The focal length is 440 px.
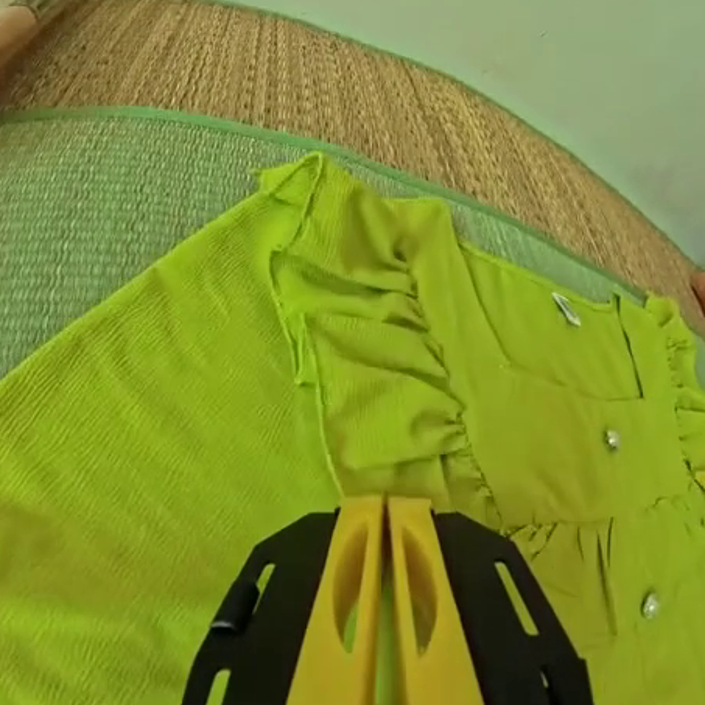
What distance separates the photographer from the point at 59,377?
0.707 ft

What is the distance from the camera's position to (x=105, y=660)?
0.151 meters

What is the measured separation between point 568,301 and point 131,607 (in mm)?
527

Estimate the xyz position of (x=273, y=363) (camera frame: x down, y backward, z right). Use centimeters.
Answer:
(0.5, -26.8, -4.8)

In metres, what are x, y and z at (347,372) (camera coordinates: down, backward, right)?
(0.012, -0.270, -0.003)

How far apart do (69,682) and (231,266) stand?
25.7cm

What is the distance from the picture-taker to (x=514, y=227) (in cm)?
52.0

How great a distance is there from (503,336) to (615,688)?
335 mm

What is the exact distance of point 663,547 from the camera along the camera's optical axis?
0.373 metres

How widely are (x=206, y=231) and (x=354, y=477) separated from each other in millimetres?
199

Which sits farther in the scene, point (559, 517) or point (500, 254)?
point (500, 254)

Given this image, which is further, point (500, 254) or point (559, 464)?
point (500, 254)

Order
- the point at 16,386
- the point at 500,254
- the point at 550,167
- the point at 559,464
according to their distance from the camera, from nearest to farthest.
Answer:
the point at 16,386
the point at 559,464
the point at 500,254
the point at 550,167

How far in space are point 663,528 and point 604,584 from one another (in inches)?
6.07

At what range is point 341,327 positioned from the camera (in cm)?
28.1

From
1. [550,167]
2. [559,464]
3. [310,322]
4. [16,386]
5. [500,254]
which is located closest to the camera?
[16,386]

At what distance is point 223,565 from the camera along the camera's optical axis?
19.9 cm

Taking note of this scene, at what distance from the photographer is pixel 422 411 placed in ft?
0.914

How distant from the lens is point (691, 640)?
32.9 centimetres

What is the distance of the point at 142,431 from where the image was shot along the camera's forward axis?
0.220 m

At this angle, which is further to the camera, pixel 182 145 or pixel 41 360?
pixel 182 145

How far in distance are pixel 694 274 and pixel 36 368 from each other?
52.37 inches

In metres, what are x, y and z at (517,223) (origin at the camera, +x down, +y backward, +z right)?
(-0.171, -0.532, 0.197)
